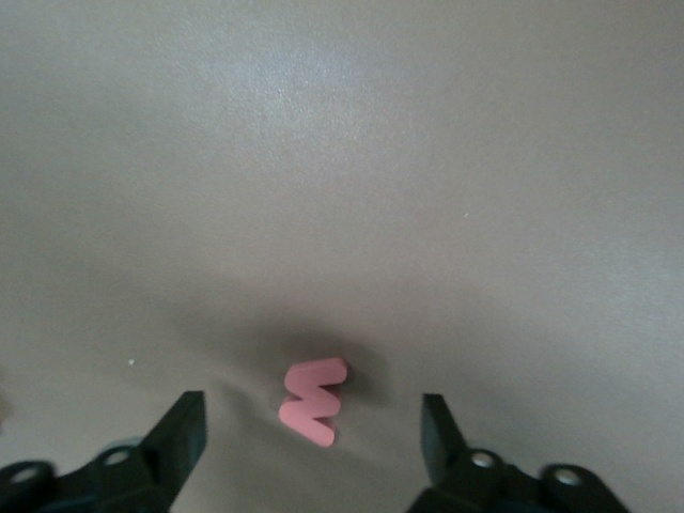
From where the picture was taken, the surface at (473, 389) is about 17.3 cm away.
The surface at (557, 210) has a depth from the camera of 16.5 cm.
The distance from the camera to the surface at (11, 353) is 17.8 cm.
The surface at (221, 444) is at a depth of 17.8 cm.
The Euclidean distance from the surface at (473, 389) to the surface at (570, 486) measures 7.7 cm.
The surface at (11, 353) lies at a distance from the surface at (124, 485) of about 12.1 cm.
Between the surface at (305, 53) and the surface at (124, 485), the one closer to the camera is the surface at (124, 485).
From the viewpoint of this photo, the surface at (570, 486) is 9.6 cm away.
